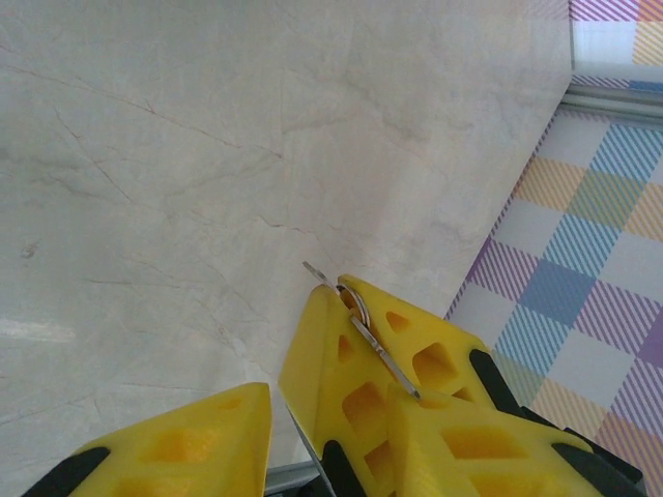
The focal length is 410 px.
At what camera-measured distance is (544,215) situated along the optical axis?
0.714 m

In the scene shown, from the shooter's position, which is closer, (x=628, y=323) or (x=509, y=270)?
(x=628, y=323)

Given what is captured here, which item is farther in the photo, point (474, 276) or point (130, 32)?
point (474, 276)

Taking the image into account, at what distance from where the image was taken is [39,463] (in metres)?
0.245

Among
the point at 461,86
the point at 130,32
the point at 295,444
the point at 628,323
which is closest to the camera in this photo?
the point at 130,32

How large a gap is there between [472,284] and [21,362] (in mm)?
679

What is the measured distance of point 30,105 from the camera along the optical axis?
0.177m

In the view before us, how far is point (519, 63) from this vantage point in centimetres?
51.6

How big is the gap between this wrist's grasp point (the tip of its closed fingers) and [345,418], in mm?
5

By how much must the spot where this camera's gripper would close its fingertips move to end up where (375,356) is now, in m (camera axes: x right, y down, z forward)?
(0.011, -0.009, 0.006)

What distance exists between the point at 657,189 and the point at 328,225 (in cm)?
59.8

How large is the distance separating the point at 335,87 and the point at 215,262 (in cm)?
15.6

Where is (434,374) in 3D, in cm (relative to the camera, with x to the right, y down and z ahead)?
(2.8, 3.2, 10.4)

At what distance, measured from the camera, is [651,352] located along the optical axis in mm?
583

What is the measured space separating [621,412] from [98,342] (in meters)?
0.679

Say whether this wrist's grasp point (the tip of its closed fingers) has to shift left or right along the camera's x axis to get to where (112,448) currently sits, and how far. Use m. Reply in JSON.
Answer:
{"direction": "left", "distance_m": 0.034}

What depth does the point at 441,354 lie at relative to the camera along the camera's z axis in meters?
0.105

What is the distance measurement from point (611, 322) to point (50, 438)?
0.712 meters

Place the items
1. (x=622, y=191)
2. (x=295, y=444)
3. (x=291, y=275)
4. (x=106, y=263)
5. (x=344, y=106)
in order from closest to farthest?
1. (x=106, y=263)
2. (x=344, y=106)
3. (x=291, y=275)
4. (x=295, y=444)
5. (x=622, y=191)

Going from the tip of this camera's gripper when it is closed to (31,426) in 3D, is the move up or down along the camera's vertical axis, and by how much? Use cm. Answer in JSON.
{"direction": "down", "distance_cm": 6.6}

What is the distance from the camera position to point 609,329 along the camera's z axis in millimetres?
616

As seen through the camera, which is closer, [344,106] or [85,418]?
[85,418]

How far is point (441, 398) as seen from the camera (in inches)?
3.15

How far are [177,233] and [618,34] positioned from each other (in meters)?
0.681

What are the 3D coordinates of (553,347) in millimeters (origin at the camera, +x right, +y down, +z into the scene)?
(365, 156, 646)

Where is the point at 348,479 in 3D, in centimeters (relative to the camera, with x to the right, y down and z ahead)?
(0.5, 5.2, 9.1)

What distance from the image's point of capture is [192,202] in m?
0.253
